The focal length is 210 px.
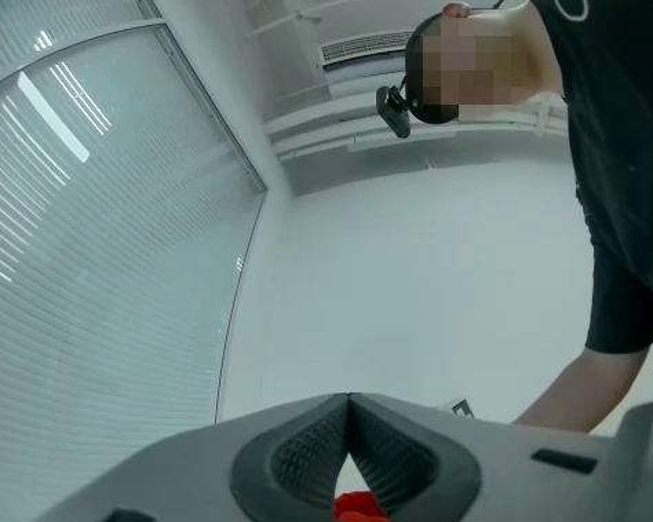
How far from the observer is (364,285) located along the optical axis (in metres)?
1.031

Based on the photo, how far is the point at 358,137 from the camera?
1369 mm

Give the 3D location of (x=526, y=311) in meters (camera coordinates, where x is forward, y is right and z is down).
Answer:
(0.680, 0.903, 0.203)

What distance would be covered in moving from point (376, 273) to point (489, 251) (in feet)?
2.024

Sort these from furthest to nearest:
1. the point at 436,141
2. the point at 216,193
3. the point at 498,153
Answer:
the point at 436,141, the point at 498,153, the point at 216,193

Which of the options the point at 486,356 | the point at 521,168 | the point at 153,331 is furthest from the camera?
the point at 521,168

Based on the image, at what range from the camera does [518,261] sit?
819 millimetres

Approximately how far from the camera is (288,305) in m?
1.115

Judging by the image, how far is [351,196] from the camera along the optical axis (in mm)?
1469

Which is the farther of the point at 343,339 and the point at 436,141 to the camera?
the point at 436,141

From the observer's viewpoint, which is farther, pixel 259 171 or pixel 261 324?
pixel 259 171

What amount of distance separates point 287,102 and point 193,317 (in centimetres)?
183.2

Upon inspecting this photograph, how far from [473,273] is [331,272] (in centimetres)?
73.9

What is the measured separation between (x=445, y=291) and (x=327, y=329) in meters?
0.598

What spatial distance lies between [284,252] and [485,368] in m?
1.263

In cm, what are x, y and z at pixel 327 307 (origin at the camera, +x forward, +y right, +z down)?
(102.9, 0.2, 23.7)

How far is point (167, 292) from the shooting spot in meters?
0.598

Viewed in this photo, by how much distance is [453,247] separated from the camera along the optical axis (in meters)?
0.988

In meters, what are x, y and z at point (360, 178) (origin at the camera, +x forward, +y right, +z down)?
(1.567, 0.254, -0.646)

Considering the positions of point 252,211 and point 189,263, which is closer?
point 189,263

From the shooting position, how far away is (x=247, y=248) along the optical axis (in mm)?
1056

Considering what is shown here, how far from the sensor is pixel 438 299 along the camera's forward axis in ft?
2.833

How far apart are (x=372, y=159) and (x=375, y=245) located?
0.958 m
